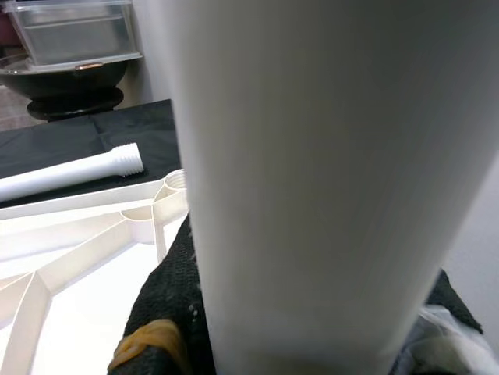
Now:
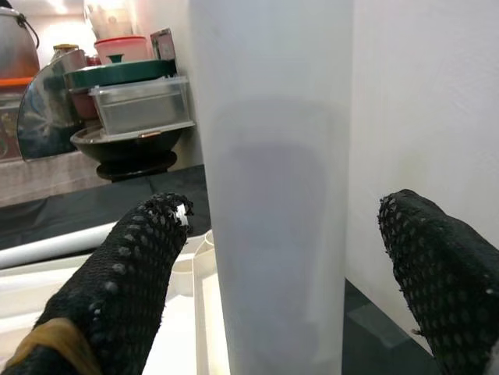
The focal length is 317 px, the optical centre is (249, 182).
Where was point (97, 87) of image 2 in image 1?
[13, 1]
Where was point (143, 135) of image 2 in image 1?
[81, 67]
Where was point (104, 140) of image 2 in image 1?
[32, 71]
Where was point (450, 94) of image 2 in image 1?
hidden
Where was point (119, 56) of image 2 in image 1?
out of view
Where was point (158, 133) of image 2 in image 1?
[99, 65]
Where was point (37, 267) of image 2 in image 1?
out of view
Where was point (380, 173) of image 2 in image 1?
hidden
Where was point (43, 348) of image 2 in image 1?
on the gripper
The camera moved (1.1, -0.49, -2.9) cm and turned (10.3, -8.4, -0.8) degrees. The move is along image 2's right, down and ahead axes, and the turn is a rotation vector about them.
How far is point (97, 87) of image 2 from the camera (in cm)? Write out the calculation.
In image 1: (13, 1)
Lens distortion: small
With the camera's turn undone = (13, 1) rotated by (-10.3, 8.4, 0.8) degrees = (94, 79)
Disparity in y = 79 - 87 = -8 px, too small to triangulate
Depth: about 84.0 cm
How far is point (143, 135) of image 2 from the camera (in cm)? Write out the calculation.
In image 1: (81, 67)
Lens distortion: small
With the camera's turn undone = (81, 67) rotated by (-10.3, 8.4, 0.8) degrees = (144, 131)
Disparity in y = 131 - 135 = -4 px, too small to triangulate
Depth: about 88.1 cm
